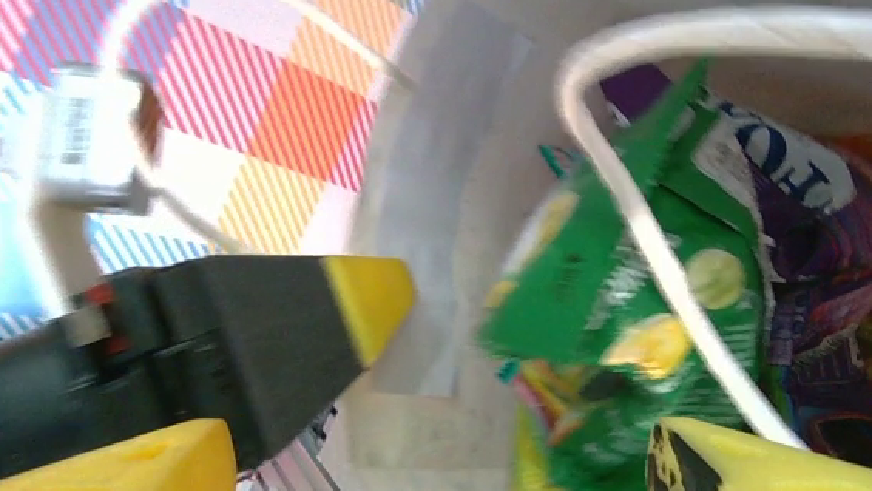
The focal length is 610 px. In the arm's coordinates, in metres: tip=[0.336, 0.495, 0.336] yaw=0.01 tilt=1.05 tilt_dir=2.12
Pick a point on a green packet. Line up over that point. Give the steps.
Green packet: at (576, 304)
Spot straight below the gripper: (618, 453)
Gap right in the image ≈ 0.003 m
Gap up in the image ≈ 0.030 m
Image right, in the arm's axes = (cos(yaw), sin(yaw)) = (cos(0.01), sin(0.01)) = (1.000, 0.010)
Image up, in the arm's axes = (-sin(yaw), cos(yaw)) = (-0.010, 1.000)
Move = gap right × image right + gap up × image up = 0.003 × (1.000, 0.010) + 0.030 × (-0.010, 1.000) = (0.003, 0.030) m
Target = tip + move = (0.336, 0.495) + (0.003, 0.030) = (0.339, 0.525) m
Distance to move = √(0.003² + 0.030²) = 0.030 m
Lined up to begin with (within 0.02 m)? 0.030 ≥ 0.02, so no
